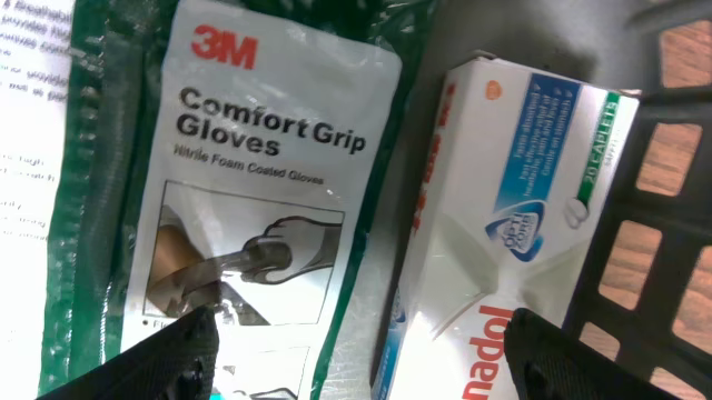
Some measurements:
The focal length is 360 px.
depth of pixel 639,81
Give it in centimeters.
11.6 centimeters.
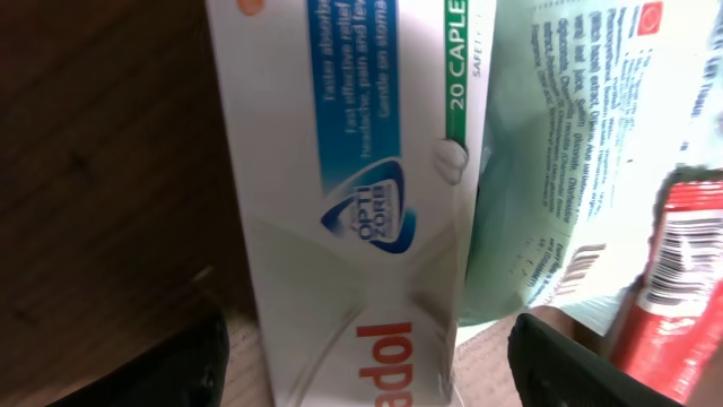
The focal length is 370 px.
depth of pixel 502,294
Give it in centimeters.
9.4 centimeters.
